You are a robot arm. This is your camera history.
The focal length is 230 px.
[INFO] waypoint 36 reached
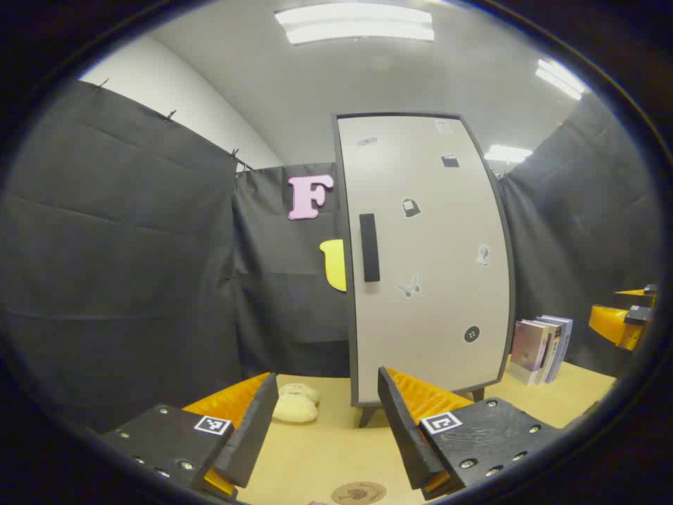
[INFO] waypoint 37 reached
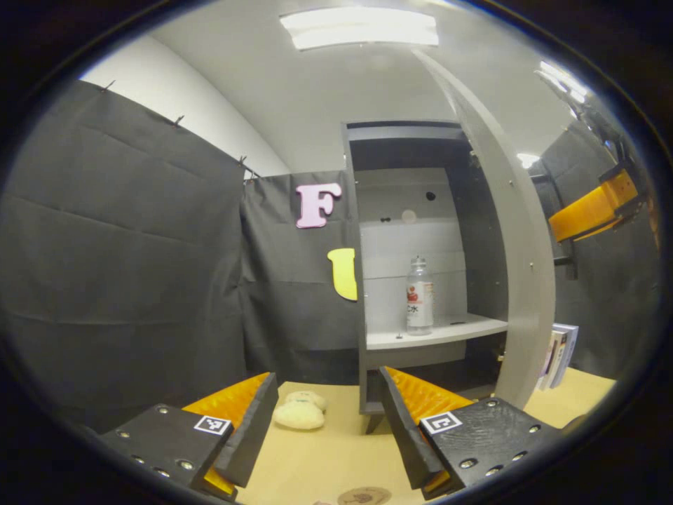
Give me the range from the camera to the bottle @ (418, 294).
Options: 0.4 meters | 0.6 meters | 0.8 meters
0.6 meters
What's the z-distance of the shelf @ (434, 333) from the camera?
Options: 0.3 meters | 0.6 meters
0.6 meters
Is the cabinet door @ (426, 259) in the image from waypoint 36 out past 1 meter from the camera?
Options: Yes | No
No
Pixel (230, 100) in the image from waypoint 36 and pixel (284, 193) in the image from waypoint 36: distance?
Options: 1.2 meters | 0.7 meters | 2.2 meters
2.2 meters
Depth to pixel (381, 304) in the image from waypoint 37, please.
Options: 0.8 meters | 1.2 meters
0.8 meters
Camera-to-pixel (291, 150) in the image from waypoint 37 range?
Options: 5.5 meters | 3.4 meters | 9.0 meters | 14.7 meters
3.4 meters
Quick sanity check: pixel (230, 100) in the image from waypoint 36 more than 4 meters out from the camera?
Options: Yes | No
No
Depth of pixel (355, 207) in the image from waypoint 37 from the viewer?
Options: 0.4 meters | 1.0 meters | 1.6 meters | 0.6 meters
0.6 meters
